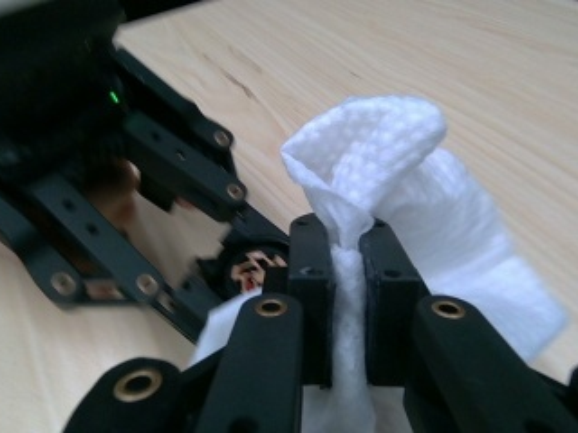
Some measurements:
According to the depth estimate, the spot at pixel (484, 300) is 11.8 cm from the camera.
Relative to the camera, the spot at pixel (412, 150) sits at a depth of 10.1 cm.
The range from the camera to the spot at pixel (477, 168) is 23.3 cm.
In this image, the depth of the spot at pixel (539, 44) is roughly 32.4 cm.
